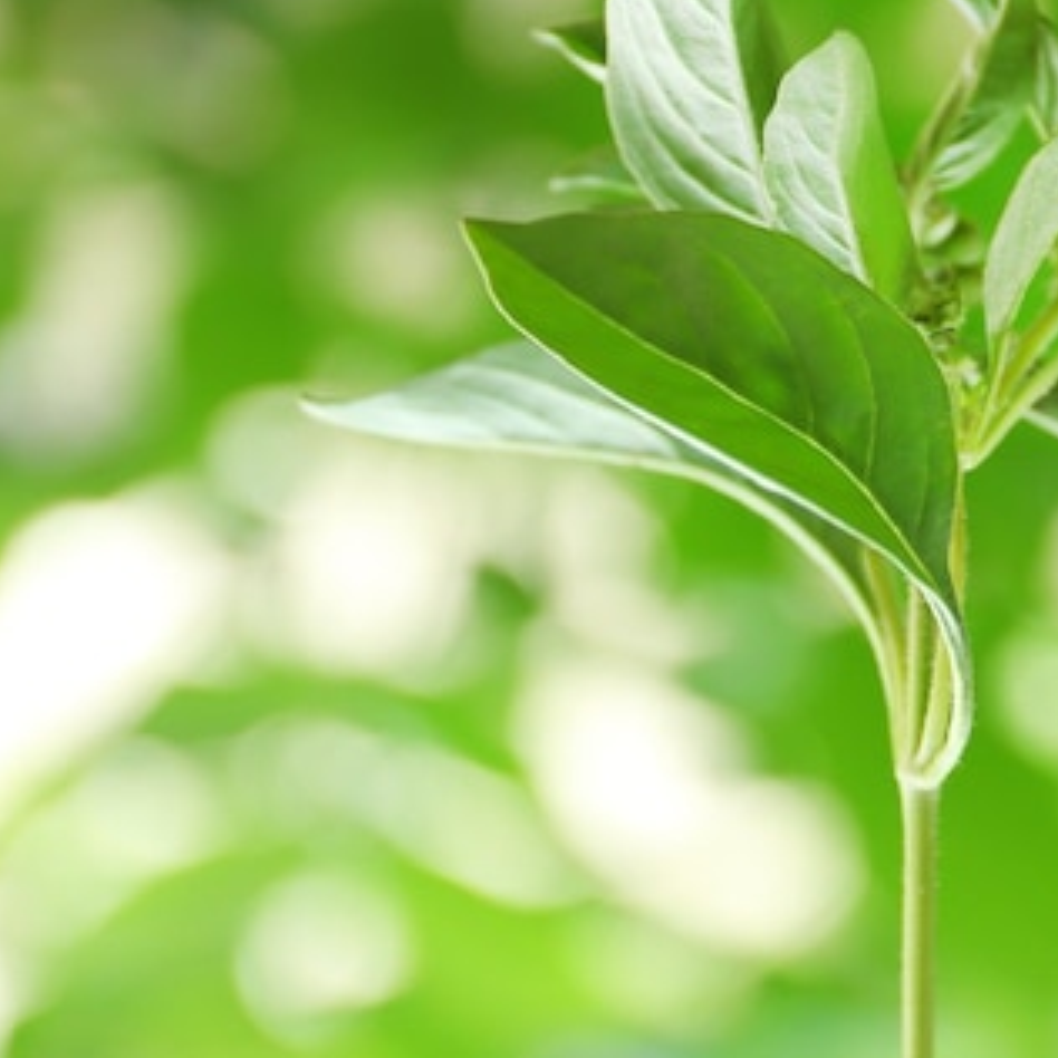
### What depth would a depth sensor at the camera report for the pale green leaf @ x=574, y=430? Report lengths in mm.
273 millimetres.

